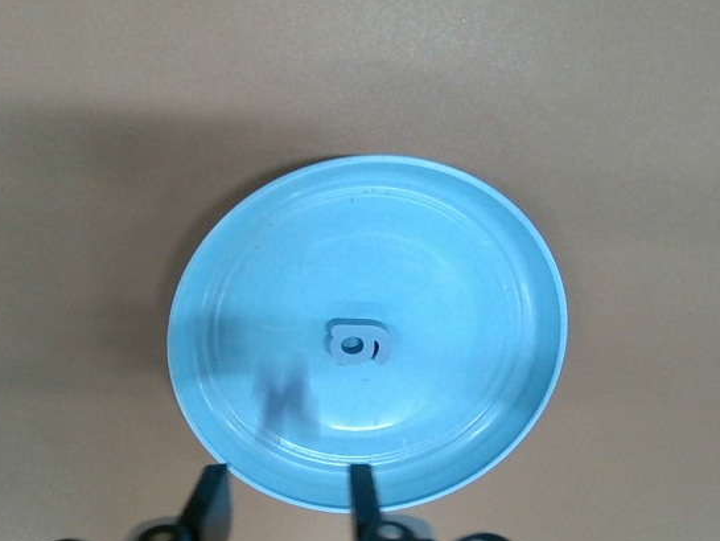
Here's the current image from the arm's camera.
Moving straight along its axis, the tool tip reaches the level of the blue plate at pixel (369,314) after 111 millimeters.
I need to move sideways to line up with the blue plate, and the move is 37 millimeters right.
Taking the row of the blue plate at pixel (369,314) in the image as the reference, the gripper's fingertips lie below it.
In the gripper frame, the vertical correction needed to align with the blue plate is 43 millimeters up.
